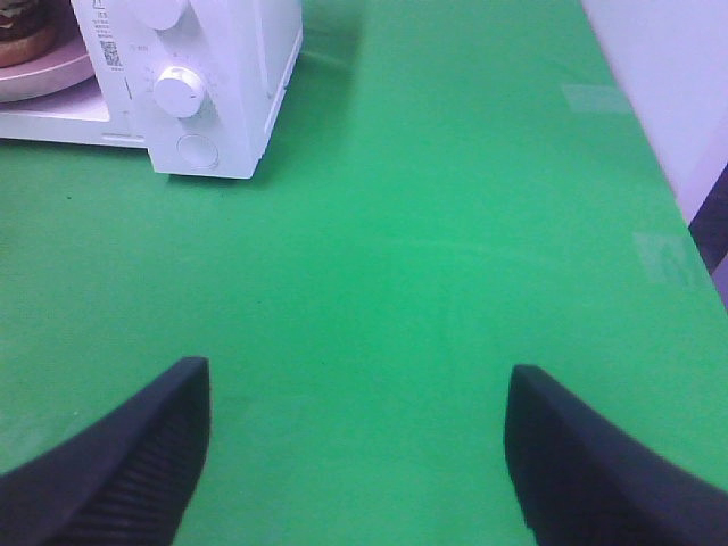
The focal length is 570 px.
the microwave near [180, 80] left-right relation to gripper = Left
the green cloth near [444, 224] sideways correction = Right 3.1 in
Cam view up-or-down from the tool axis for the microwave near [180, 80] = Up
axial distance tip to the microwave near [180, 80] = 14.0 in
